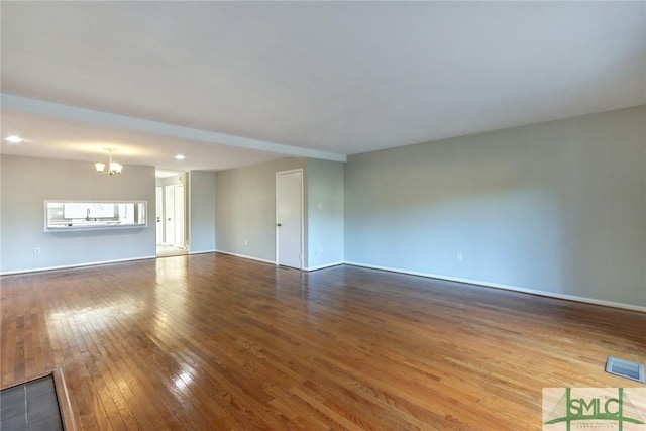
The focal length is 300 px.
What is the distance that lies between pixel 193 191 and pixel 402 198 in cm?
560

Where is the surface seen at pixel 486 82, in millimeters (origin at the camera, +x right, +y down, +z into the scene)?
(1515, -1239, 2832)

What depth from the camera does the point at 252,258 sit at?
7383mm

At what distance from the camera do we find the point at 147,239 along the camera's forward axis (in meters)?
7.41

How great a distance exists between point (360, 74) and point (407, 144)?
3.20 m

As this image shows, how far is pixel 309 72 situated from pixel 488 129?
10.8 feet

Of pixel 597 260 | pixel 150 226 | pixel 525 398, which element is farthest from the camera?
pixel 150 226

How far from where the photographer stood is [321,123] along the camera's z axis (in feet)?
13.5

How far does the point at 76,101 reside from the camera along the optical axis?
3.18 metres

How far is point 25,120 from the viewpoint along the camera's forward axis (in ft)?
11.3

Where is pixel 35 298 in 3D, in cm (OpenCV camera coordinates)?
(-399, 115, 423)

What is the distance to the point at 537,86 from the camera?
116 inches

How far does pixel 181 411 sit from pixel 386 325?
2.09 m

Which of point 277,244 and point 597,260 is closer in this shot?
point 597,260

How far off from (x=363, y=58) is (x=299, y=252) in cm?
443

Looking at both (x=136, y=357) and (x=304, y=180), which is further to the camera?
(x=304, y=180)

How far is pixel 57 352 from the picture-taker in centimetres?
268

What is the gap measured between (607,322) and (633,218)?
1.31 m

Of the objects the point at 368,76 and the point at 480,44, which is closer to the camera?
the point at 480,44

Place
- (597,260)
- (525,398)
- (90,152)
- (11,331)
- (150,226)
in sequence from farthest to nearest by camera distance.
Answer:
(150,226)
(90,152)
(597,260)
(11,331)
(525,398)

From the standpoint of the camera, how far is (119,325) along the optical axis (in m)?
3.27

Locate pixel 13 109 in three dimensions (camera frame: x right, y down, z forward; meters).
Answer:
(-3.05, -1.05, 3.01)

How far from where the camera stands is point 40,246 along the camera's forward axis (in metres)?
6.04
